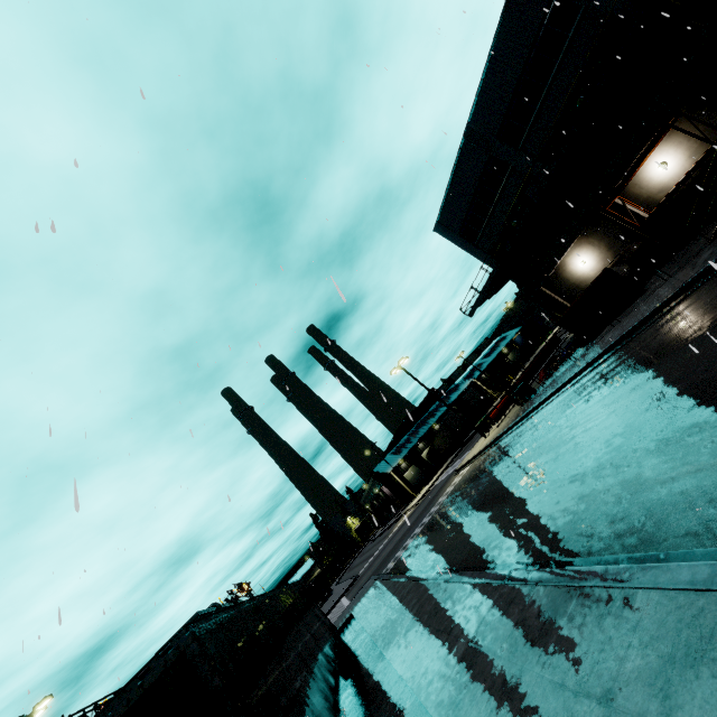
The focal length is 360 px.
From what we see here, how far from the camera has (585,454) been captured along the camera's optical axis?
9344 millimetres

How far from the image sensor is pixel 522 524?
9.48 meters

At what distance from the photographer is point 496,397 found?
6475cm

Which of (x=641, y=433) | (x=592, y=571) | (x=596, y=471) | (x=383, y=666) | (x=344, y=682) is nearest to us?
(x=592, y=571)

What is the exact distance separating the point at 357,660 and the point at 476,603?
10602 mm

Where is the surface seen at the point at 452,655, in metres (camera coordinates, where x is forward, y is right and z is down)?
(6.79, 1.77, 5.63)

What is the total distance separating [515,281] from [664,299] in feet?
57.4

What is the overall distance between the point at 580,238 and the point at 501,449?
50.4ft

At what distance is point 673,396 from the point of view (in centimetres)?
749

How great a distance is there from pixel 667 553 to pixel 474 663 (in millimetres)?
3563

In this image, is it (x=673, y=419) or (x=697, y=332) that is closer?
(x=673, y=419)

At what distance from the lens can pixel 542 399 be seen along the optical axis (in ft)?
65.0

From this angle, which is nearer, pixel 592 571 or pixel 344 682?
pixel 592 571

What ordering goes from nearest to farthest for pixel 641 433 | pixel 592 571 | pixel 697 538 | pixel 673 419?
pixel 697 538, pixel 592 571, pixel 673 419, pixel 641 433

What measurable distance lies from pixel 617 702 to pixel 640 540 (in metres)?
2.51

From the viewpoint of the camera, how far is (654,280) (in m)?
18.2

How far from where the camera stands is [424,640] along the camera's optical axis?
28.2 ft

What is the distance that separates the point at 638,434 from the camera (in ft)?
25.0

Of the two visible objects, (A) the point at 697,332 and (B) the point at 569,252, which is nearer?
(A) the point at 697,332

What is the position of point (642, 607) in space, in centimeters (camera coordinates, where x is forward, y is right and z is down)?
(385, 305, 267)

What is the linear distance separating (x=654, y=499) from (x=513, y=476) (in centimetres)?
906

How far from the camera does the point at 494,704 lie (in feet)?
15.6

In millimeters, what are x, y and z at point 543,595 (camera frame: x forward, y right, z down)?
(5629, 2911, 3720)
